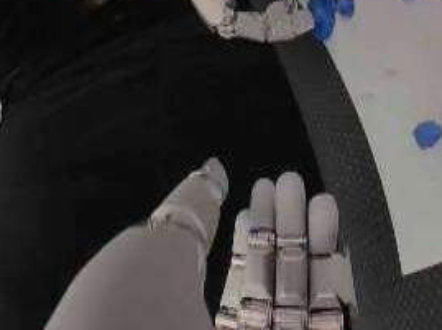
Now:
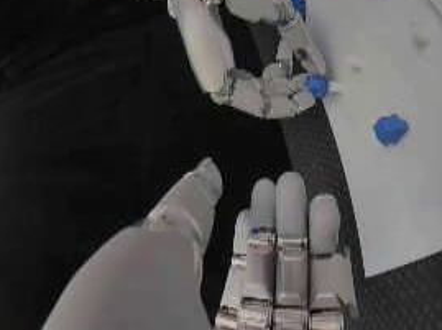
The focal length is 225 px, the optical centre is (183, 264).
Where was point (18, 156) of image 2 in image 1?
[31, 168]
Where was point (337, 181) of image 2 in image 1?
[371, 180]
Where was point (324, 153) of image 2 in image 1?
[355, 153]
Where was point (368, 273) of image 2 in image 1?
[406, 271]
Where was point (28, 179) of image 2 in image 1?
[42, 190]
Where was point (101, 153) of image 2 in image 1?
[115, 161]
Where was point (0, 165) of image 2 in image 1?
[12, 177]
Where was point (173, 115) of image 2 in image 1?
[187, 119]
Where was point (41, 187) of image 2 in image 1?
[56, 198]
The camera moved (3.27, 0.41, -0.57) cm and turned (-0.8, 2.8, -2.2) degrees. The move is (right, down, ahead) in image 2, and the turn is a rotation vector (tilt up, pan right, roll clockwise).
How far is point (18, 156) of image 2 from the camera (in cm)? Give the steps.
Same point in image 1: (31, 168)
Lens distortion: too large to triangulate
Depth by eye ≈ 93.5 cm
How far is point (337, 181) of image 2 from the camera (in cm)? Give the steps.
Same point in image 1: (371, 180)
Lens distortion: too large to triangulate
Depth by eye ≈ 21.1 cm
